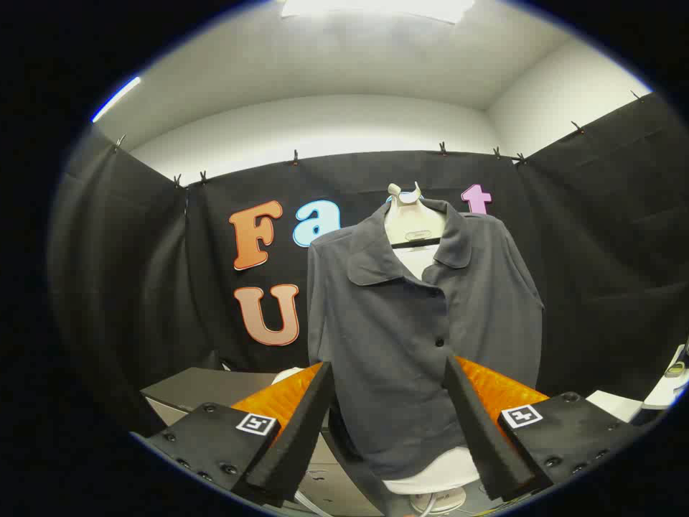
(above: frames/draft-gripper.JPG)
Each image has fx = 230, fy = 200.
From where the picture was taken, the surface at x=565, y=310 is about 31.2 inches away.
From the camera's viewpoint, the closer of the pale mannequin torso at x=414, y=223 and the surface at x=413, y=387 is the surface at x=413, y=387.
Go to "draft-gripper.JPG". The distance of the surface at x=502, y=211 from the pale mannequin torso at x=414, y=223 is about 39.5 inches.
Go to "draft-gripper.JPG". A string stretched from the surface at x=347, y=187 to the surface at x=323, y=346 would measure 37.0 inches.
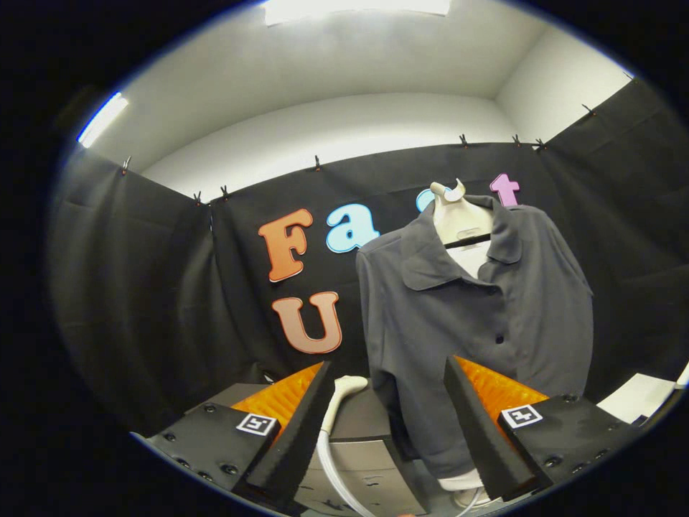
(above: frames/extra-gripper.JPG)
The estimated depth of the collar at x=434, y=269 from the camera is 13.7 inches.
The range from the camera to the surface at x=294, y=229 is 43.9 inches.
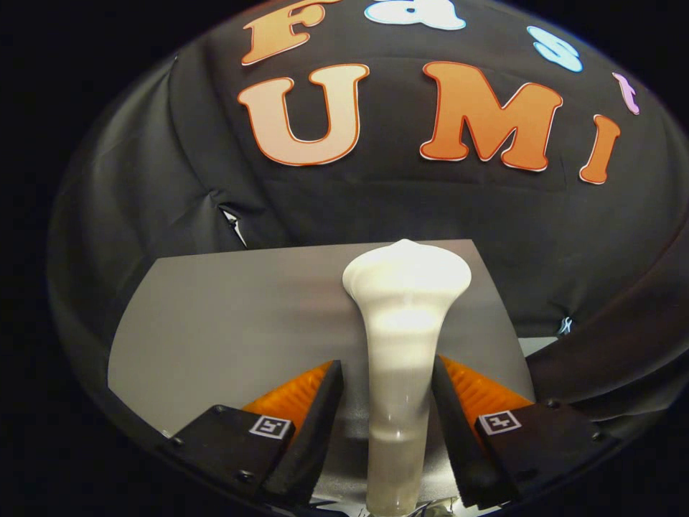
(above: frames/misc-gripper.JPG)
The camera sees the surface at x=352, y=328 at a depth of 6.5 inches.
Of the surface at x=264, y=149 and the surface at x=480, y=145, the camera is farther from the surface at x=264, y=149.
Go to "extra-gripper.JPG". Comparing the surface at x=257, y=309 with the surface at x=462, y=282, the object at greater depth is the surface at x=257, y=309.
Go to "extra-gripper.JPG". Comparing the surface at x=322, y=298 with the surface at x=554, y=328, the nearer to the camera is the surface at x=554, y=328.
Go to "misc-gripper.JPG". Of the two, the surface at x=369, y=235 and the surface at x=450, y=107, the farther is the surface at x=369, y=235.
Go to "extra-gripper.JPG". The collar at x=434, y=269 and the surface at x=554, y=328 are 10.5 inches apart.
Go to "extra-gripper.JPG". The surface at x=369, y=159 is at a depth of 43.8 inches.
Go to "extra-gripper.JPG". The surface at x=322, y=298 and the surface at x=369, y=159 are 33.0 inches apart.
